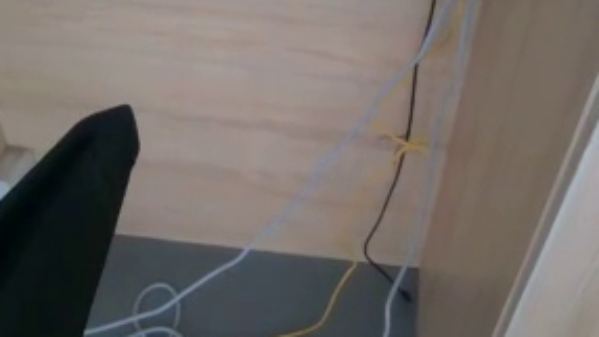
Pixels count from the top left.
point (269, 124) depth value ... 108 cm.
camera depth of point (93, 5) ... 98 cm.
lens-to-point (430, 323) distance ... 102 cm.
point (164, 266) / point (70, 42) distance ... 43 cm.
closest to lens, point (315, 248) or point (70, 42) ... Point (70, 42).
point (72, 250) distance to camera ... 11 cm.
